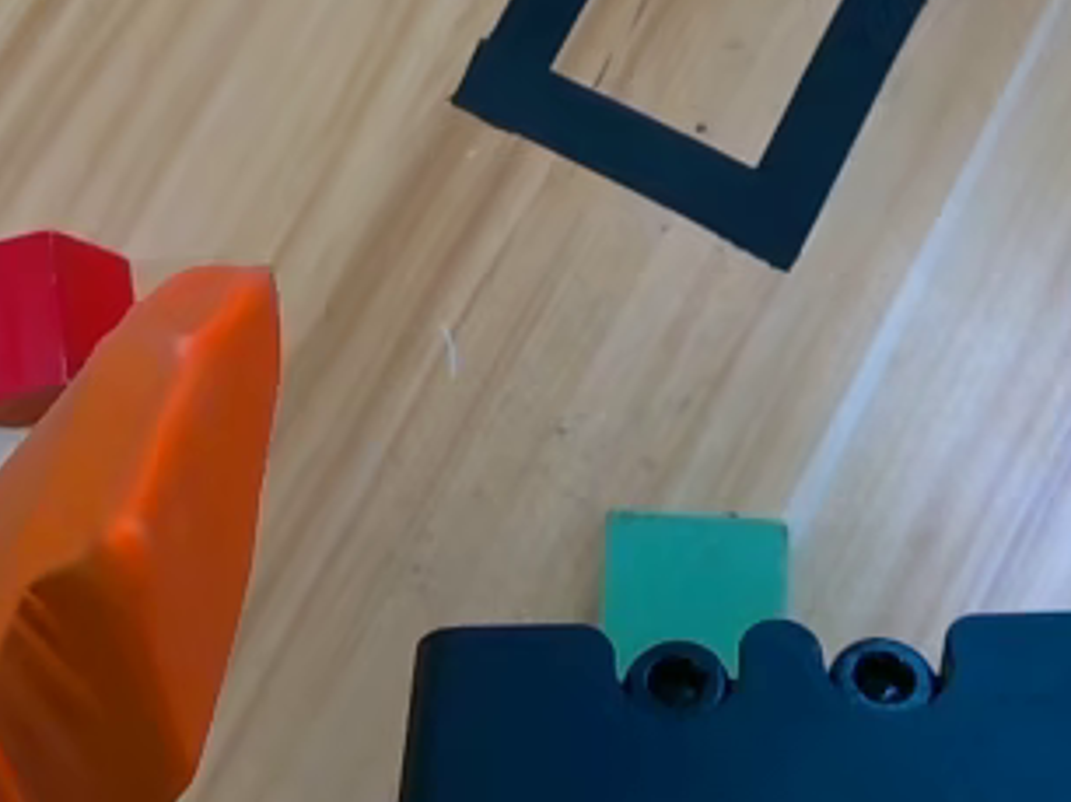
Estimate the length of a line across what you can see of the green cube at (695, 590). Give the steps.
Actual size ≈ 4.0 cm
Edge pixels: (600, 590), (785, 590)
Apparent size = 785 − 600 = 185 px
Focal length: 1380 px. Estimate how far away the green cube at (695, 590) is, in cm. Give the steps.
Depth = focal length × actual size ÷ apparent size = 1380 × 4.0 ÷ 185 = 29.8 cm
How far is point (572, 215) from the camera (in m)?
0.36
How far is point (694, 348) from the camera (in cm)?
35.2
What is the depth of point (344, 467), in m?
0.36
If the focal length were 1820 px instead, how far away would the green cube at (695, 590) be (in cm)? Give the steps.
Depth = focal length × actual size ÷ apparent size = 1820 × 4.0 ÷ 185 = 39.4 cm
